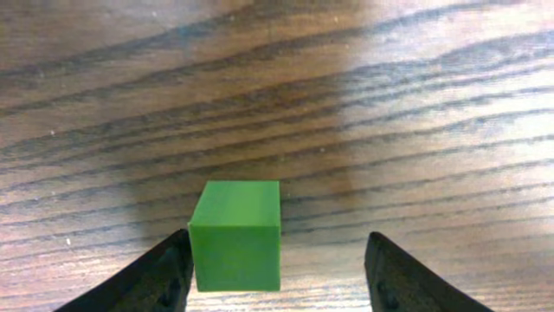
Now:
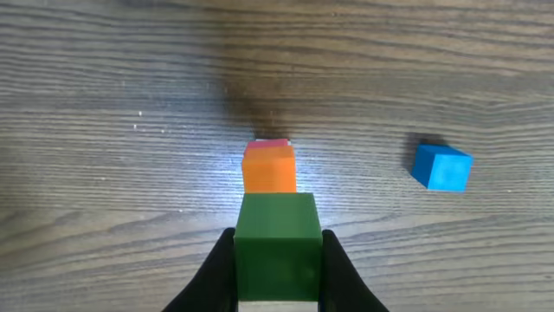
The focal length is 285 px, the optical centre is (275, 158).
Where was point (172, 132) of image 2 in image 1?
out of view
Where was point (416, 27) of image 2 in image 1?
out of view
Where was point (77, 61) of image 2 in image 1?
out of view
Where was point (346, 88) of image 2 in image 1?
out of view
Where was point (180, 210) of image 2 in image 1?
out of view
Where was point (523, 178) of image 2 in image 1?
out of view
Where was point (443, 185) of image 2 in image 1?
out of view
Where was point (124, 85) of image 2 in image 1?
out of view
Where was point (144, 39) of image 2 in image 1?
out of view
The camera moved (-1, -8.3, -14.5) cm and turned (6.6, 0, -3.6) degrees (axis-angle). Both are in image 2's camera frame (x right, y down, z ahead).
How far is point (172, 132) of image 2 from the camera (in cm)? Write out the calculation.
In image 1: out of view, so can't triangulate
Depth by eye: about 21.1 cm
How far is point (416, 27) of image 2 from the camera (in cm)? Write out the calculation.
In image 1: out of view, so can't triangulate
Depth by eye: about 19.1 cm
